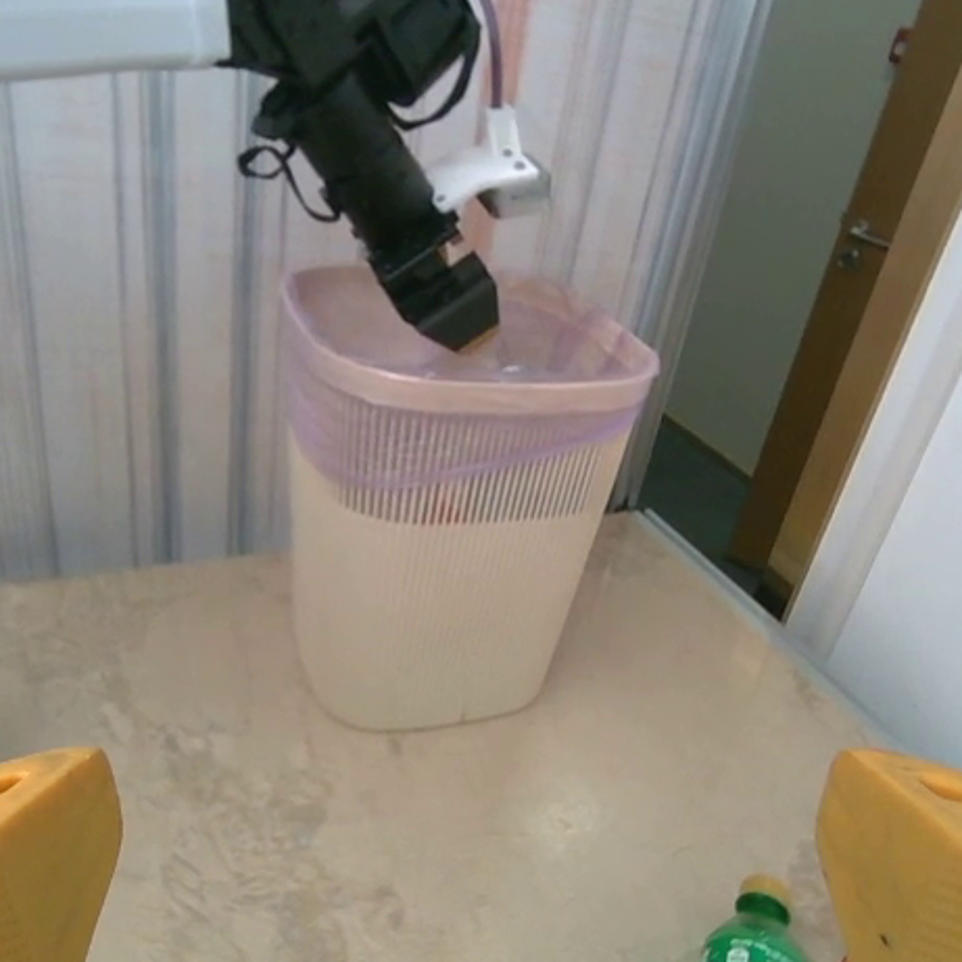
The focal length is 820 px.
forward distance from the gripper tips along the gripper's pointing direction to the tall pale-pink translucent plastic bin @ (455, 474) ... 38.7 centimeters
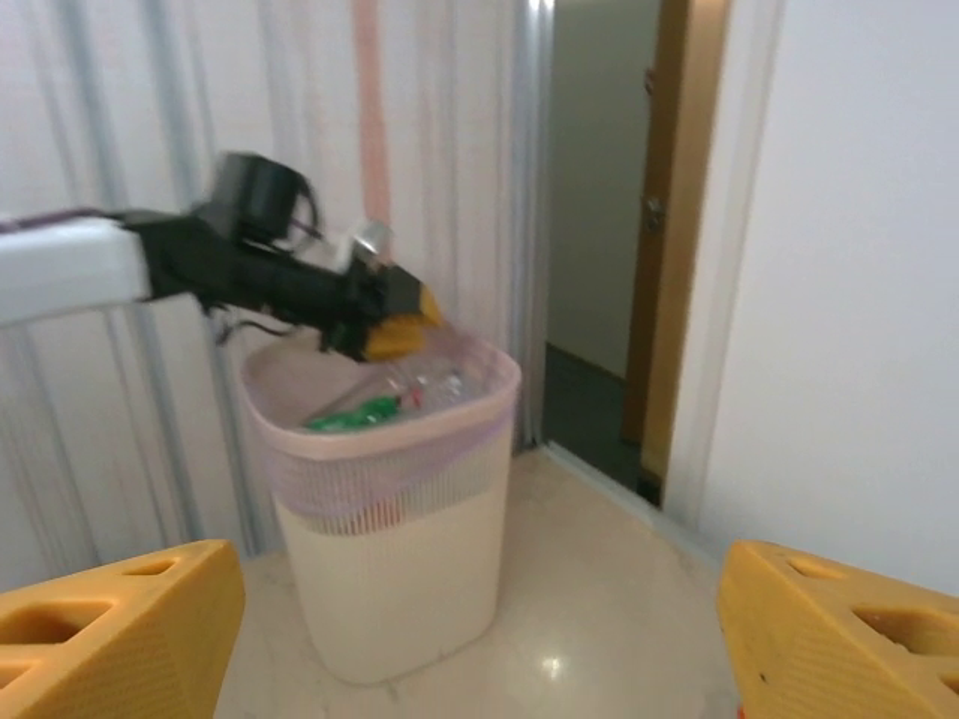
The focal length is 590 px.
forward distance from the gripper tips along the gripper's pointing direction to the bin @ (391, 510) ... 31.2 centimeters
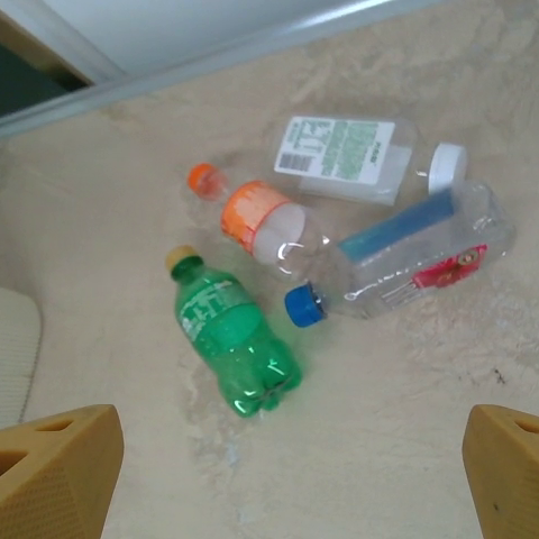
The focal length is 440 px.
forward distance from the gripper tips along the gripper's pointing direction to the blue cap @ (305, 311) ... 21.0 centimeters
